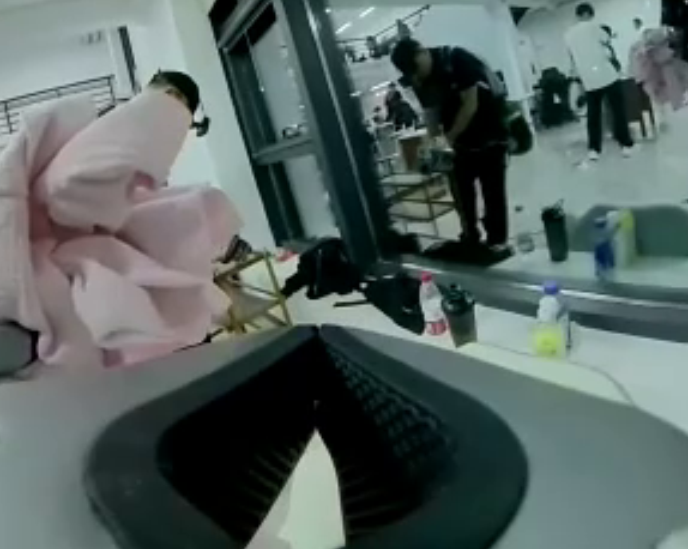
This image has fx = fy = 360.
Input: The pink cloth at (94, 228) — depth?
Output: 0.169 m
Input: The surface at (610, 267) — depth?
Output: 1.064 m
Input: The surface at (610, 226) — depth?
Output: 1.032 m
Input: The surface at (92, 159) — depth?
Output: 0.145 m
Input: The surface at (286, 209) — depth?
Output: 2.418 m
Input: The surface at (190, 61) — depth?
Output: 1.890 m
